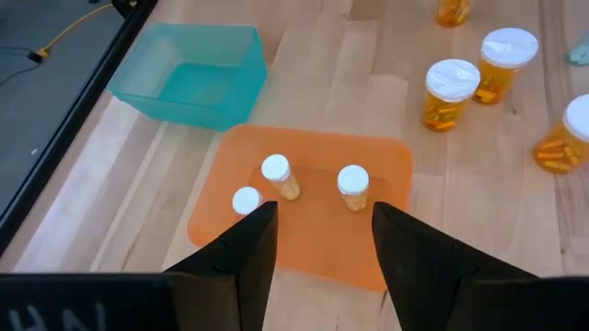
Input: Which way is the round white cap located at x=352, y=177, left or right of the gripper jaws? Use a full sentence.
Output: To grasp the round white cap located at x=352, y=177, the jaws have to slide right.
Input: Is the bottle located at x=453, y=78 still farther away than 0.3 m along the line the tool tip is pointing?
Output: No.
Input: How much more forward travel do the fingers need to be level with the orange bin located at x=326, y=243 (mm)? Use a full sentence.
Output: To be level with the orange bin located at x=326, y=243, the gripper must still advance 165 mm.
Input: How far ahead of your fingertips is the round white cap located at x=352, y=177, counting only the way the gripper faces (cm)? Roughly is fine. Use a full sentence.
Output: In the gripper's forward direction, the gap from the tips to the round white cap located at x=352, y=177 measures 14 cm.
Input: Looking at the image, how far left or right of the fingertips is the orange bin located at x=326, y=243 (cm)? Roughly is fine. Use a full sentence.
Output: Centering the tool tip on the orange bin located at x=326, y=243 calls for a sideways translation of 2 cm right.
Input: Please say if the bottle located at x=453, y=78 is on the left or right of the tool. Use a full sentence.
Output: Compared with the jaws, the bottle located at x=453, y=78 is off to the right.
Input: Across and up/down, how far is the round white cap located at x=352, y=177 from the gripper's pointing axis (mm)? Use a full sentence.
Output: It's 38 mm right and 40 mm down in the gripper's frame.
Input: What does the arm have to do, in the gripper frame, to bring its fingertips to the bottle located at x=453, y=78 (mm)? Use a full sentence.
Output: It's 136 mm right, 40 mm up and 194 mm forward in the gripper's frame.
